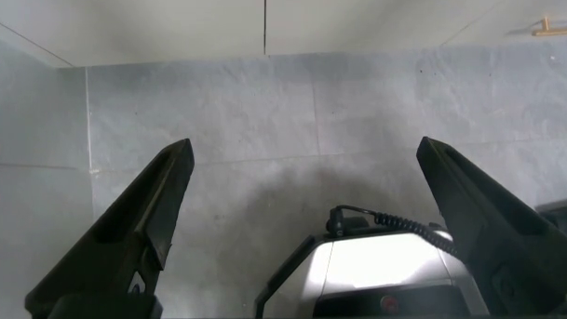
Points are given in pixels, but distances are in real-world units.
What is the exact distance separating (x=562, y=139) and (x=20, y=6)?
1.15m

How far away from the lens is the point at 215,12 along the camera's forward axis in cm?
41.1

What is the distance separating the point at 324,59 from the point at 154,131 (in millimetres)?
431

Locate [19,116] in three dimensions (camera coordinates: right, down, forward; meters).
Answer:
(-0.428, -0.069, 0.490)

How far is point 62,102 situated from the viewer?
604mm

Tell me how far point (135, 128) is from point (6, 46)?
267 mm

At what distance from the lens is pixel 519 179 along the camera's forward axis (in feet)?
2.60

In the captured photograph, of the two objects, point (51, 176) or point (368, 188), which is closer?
point (51, 176)

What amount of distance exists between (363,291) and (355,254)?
6.7cm

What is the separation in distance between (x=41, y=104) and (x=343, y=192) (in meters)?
0.63

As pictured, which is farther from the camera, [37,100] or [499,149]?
[499,149]

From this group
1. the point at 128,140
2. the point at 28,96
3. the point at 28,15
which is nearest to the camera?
the point at 28,15

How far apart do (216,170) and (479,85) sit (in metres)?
0.69

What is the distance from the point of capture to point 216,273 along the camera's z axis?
2.303 feet

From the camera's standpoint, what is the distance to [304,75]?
71.3 centimetres

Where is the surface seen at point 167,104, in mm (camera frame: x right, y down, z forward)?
(-266, -126, 697)

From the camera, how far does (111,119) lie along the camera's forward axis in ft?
2.25

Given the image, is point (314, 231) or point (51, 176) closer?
point (51, 176)

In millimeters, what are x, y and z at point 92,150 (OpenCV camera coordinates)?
(-429, -21, 682)

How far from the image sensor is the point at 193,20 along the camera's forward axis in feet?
1.40

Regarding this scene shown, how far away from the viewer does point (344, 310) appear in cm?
50.7

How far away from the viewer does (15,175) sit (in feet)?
1.59

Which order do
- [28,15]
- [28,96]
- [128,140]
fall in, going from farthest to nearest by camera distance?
[128,140] > [28,96] > [28,15]
